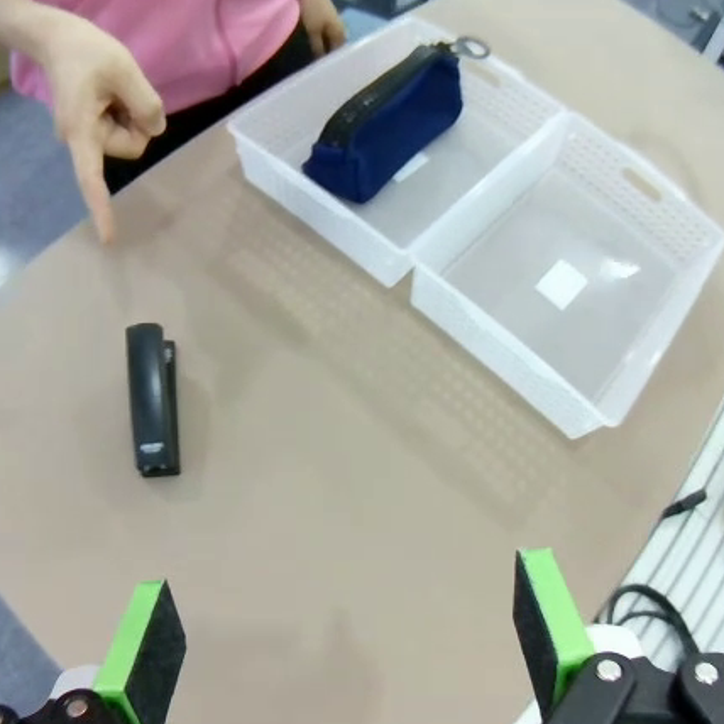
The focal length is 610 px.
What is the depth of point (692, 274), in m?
0.52
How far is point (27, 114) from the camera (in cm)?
184.5
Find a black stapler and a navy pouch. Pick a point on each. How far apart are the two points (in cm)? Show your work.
Black stapler: at (153, 400), depth ≈ 46.0 cm
Navy pouch: at (384, 126), depth ≈ 54.3 cm
Difference in the image plane ≈ 32.7 cm
Depth difference = 54.3 - 46.0 = 8.3 cm
Straight-line distance = sqrt(difference in the image plane^2 + depth difference^2) = sqrt(32.7^2 + 8.3^2) = 33.7 cm
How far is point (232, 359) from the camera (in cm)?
52.5
